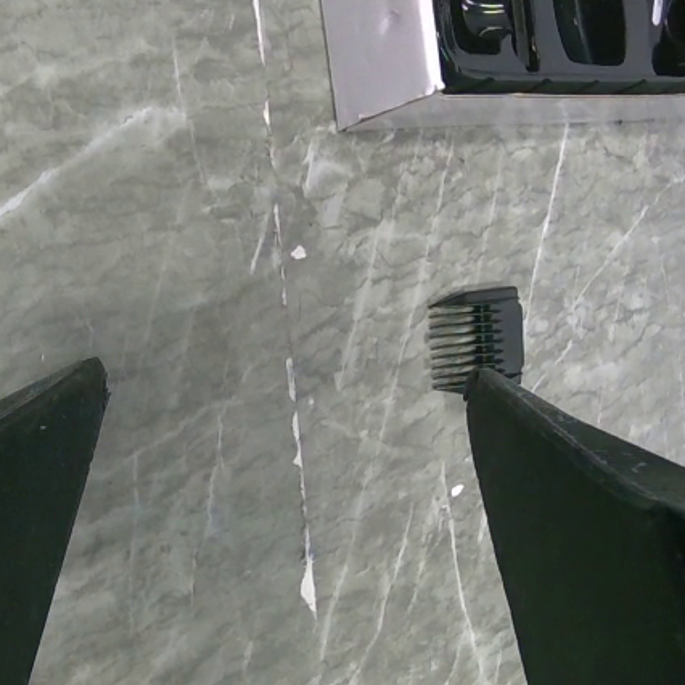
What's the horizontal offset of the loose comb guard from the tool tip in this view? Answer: right: 3.3 inches
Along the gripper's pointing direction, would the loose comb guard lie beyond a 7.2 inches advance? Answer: no
